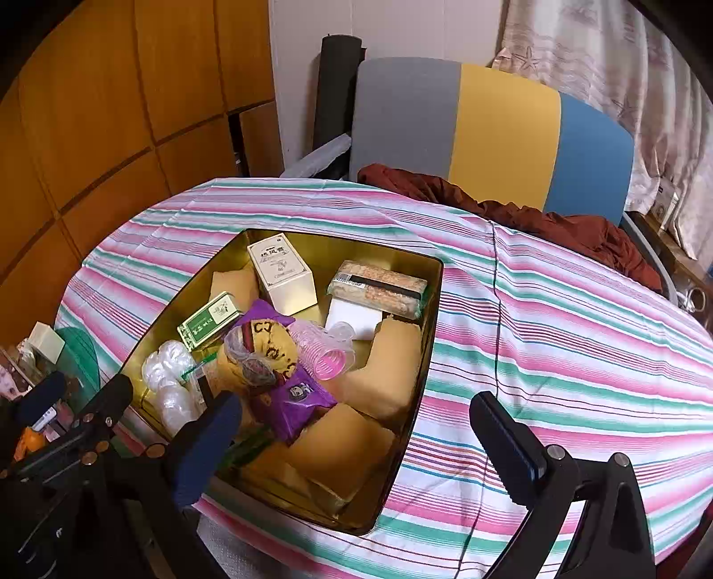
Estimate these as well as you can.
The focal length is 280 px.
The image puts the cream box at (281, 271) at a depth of 29.5 centimeters.
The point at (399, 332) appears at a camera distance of 23.2 centimeters.
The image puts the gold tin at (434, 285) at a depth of 28.6 centimeters.
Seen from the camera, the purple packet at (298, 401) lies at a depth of 20.7 centimeters.
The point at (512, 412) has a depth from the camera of 22.8 centimeters.
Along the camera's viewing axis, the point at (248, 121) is 95.1 centimeters out.
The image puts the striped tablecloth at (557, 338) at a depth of 28.2 centimeters.
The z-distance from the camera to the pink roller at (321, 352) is 23.0 centimeters.
